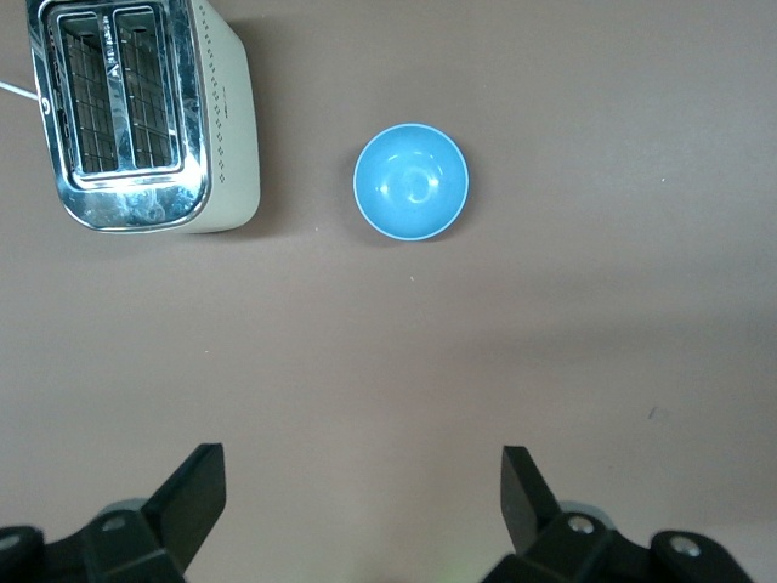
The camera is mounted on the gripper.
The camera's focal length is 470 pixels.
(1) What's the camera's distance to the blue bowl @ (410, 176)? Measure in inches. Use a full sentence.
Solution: The blue bowl @ (410, 176) lies at roughly 23.2 inches from the camera.
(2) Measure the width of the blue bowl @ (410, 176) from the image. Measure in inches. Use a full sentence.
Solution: To fit around the blue bowl @ (410, 176), the fingers should spread 5.4 inches.
